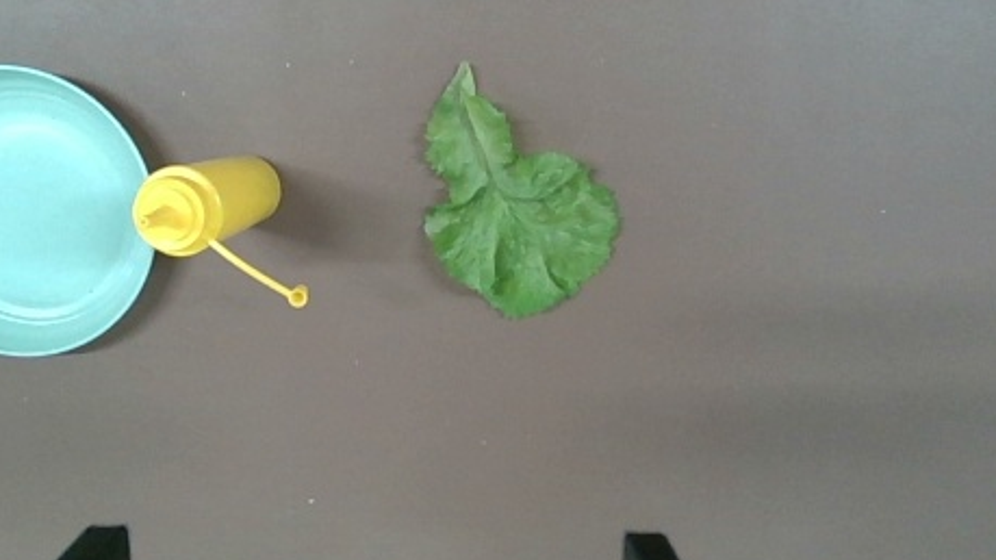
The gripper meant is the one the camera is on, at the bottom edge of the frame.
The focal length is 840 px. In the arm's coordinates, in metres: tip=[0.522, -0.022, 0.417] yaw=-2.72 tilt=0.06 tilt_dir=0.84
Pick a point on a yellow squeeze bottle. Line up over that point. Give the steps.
Yellow squeeze bottle: at (189, 207)
Where the gripper would land: (450, 248)
Gap right in the picture ≈ -0.128 m
Gap up in the picture ≈ 0.042 m
Picture right, in the arm's axes = (cos(yaw), sin(yaw)) = (cos(-2.72), sin(-2.72)) = (-0.912, -0.409)
Picture up, in the arm's axes = (-sin(yaw), cos(yaw)) = (0.409, -0.912)
Move = gap right * picture right + gap up * picture up = -0.128 * (-0.912, -0.409) + 0.042 * (0.409, -0.912) = (0.134, 0.014) m
Target = tip + move = (0.522, -0.022) + (0.134, 0.014) = (0.656, -0.008) m
Length of the move = sqrt(0.134^2 + 0.014^2) = 0.135 m
Lined up already (within 0.02 m)? 0.135 >= 0.02, so no
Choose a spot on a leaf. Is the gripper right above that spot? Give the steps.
Leaf: at (524, 231)
Where the gripper would land: (450, 248)
Gap right in the picture ≈ 0.050 m
Gap up in the picture ≈ 0.011 m
Picture right, in the arm's axes = (cos(yaw), sin(yaw)) = (cos(-2.72), sin(-2.72)) = (-0.912, -0.409)
Picture up, in the arm's axes = (-sin(yaw), cos(yaw)) = (0.409, -0.912)
Move = gap right * picture right + gap up * picture up = 0.050 * (-0.912, -0.409) + 0.011 * (0.409, -0.912) = (-0.041, -0.030) m
Target = tip + move = (0.522, -0.022) + (-0.041, -0.030) = (0.481, -0.052) m
Length of the move = sqrt((-0.041)^2 + (-0.030)^2) = 0.051 m
Lined up (within 0.02 m)? 0.051 >= 0.02, so no
